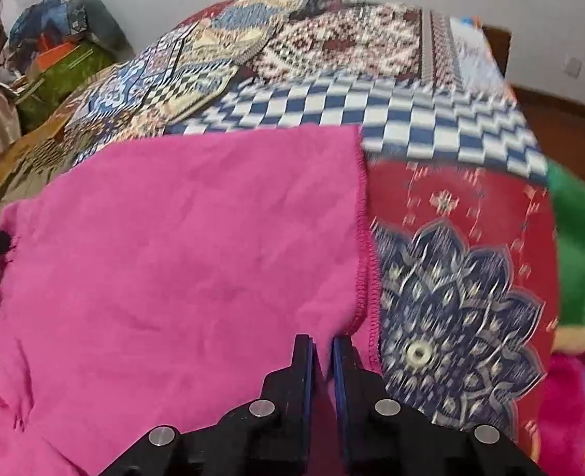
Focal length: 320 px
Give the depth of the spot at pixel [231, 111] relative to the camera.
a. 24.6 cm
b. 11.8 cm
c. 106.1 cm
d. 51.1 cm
a
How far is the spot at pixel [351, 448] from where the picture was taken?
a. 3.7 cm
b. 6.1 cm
b
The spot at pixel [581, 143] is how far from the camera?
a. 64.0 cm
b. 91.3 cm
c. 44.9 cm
b
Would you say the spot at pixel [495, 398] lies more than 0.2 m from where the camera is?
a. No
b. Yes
a
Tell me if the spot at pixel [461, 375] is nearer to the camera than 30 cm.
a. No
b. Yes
b
